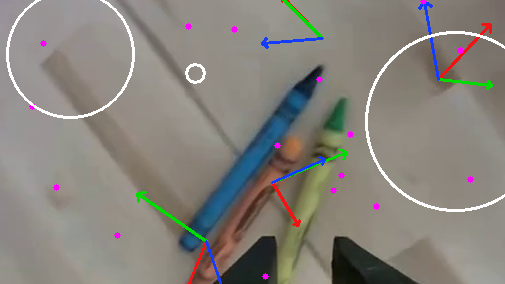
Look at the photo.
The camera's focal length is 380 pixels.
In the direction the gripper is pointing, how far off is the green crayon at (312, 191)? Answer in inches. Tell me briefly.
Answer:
Close to 2 inches.
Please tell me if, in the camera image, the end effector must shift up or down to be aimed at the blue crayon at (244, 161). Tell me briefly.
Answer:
Go up to aim at the blue crayon at (244, 161).
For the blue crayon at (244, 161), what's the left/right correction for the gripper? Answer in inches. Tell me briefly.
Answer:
It's 1 inch to the left.
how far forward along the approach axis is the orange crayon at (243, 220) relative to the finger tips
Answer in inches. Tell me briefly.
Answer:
About 2 inches.
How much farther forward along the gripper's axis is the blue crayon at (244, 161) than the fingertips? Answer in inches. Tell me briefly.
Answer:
About 2 inches.
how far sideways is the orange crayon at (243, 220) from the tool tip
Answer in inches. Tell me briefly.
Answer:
Just about 1 inch to the left.
